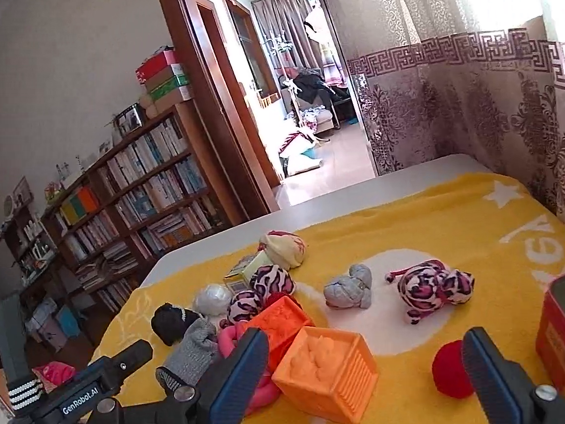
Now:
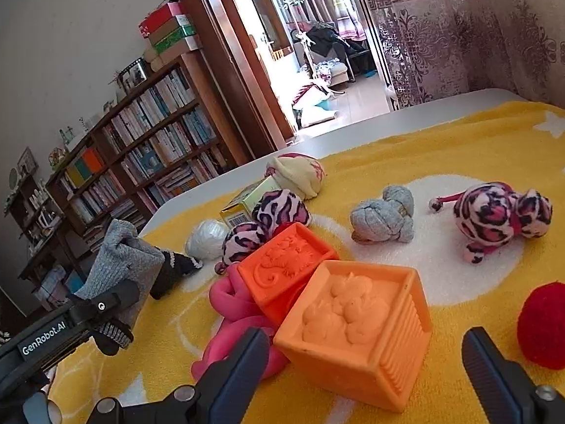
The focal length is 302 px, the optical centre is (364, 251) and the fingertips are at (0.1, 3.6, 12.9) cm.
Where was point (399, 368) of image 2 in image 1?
[352, 396]
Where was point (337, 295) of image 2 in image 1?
[311, 350]
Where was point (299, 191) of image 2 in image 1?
[285, 262]
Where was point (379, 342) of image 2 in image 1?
[336, 378]
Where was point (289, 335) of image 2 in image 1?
[281, 375]
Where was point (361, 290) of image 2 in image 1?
[327, 346]
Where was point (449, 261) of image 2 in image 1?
[394, 322]
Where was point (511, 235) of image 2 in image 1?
[439, 303]
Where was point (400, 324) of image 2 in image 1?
[351, 367]
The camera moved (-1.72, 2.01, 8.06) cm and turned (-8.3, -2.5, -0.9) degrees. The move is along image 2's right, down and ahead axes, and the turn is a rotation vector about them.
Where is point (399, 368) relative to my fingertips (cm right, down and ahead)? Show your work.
Same point in image 1: (352, 396)
Lens distortion: too large to triangulate
Estimated depth ≈ 12.6 cm
Right of the camera ≈ 1.5 cm
Down from the camera ≈ 5.2 cm
Offset = (right, down, depth) - fingertips = (1.5, 5.2, 12.6) - (0.1, 3.6, 12.9) = (1.4, 1.6, -0.3) cm
Between the fingers? maybe
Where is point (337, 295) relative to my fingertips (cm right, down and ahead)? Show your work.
Same point in image 1: (311, 350)
Lens distortion: too large to triangulate
Estimated depth ≈ 14.0 cm
Right of the camera = (x - centre x) · depth / focal length = (337 - 364) · 14.0 / 302 = -1.3 cm
Down from the camera = (y - centre y) · depth / focal length = (295 - 251) · 14.0 / 302 = 2.0 cm
Offset = (right, down, depth) - fingertips = (-1.3, 2.0, 14.0) - (0.1, 3.6, 12.9) = (-1.4, -1.6, 1.1) cm
Between the fingers? maybe
